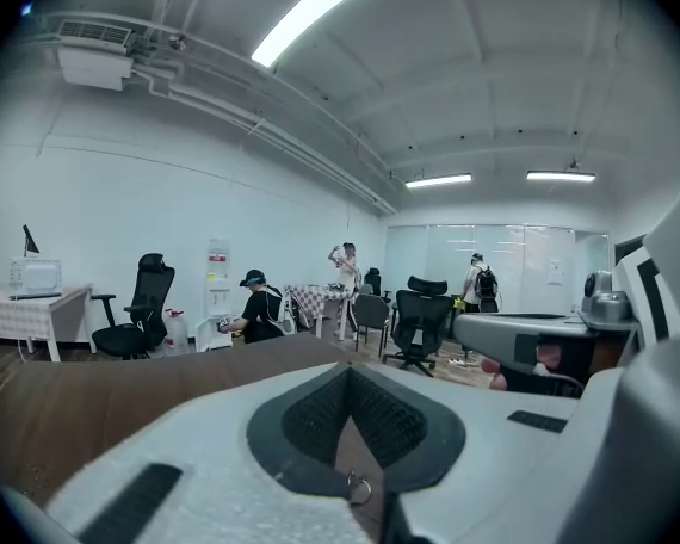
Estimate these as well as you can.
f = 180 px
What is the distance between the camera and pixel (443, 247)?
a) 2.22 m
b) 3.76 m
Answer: b)
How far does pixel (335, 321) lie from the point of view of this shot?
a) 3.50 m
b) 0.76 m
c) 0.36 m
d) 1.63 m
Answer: a)
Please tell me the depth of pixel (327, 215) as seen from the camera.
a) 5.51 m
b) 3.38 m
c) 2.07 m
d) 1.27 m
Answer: b)
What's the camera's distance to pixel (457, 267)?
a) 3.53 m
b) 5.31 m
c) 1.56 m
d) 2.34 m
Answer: a)
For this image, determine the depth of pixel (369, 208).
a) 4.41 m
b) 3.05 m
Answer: a)
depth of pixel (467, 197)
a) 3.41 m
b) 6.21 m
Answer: a)
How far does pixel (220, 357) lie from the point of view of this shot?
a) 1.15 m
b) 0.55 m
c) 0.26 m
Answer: b)
